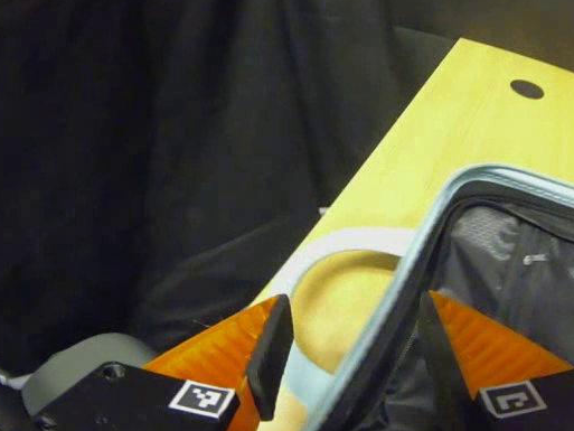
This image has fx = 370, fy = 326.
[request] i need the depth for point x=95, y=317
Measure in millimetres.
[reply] About 633 mm
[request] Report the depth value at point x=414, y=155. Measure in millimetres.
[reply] About 349 mm
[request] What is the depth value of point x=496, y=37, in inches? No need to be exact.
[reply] About 19 in
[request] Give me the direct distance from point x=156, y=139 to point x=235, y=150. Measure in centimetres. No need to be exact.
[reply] About 19 cm
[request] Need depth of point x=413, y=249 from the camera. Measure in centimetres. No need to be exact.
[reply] About 20 cm
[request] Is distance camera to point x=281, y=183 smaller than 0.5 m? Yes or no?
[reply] No
